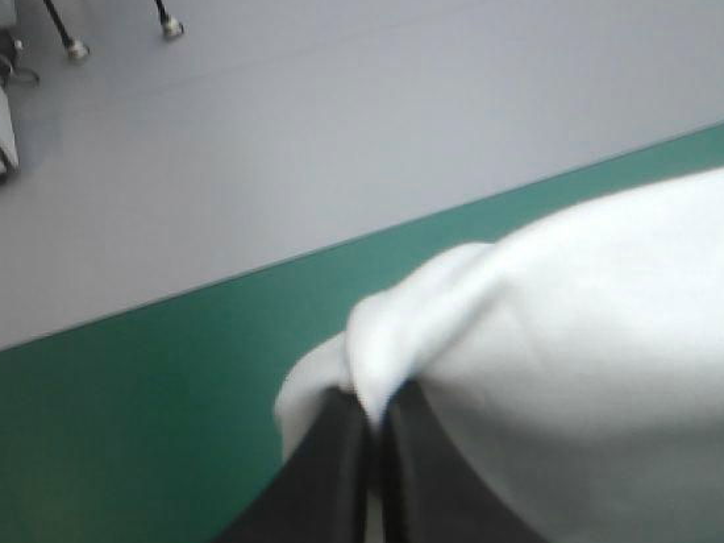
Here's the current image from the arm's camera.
Q1. What's the distance from my viewpoint to the surface at column 141, row 508? A rough figure will do.
A1. The depth is 0.56 metres.

Q2. Find the depth of the surface at column 267, row 473. A rough figure will do.
A2. The camera is 0.57 metres from the surface at column 267, row 473.

Q3. Please tell me the depth of the surface at column 245, row 284 as seen from the camera. A rough figure will do.
A3. 0.70 metres.

Q4. If I'm looking through this camera, how far away is the surface at column 4, row 542? A rough figure will do.
A4. I'd say 0.55 metres.

